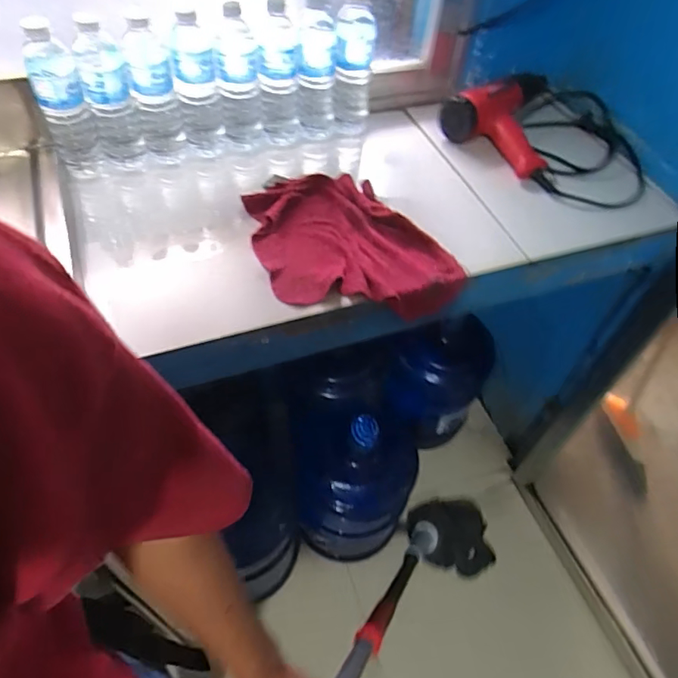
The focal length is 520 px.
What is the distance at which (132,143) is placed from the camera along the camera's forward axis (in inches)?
30.77

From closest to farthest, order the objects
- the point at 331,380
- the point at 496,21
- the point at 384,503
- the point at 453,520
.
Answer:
the point at 496,21 → the point at 384,503 → the point at 331,380 → the point at 453,520

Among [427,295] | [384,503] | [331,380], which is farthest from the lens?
[331,380]

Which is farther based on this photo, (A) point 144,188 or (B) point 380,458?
(B) point 380,458

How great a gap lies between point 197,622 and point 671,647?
119.1cm

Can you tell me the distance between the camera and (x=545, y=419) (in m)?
1.226

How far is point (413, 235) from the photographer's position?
2.316 feet

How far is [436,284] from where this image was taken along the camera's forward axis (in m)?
0.683

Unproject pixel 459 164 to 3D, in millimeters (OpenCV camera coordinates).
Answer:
(192, -278, 830)

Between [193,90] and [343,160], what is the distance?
0.863ft

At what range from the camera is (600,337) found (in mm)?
1030

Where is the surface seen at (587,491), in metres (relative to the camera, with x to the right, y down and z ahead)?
(0.614, 0.377, 1.287)

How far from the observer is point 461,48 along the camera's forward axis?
0.884 metres

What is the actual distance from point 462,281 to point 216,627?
1.617 feet

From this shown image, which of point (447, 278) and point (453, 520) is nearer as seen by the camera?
point (447, 278)

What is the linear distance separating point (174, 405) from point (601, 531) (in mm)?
1331

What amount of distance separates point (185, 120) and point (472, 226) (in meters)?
0.457

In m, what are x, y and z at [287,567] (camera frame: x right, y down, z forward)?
(-0.119, 0.524, 1.192)

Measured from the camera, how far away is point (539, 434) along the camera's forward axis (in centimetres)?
124.4

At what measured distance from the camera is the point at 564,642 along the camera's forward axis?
1262 mm

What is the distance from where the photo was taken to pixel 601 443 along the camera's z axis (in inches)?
50.33

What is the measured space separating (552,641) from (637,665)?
0.598 ft

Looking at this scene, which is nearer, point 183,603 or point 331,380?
point 183,603
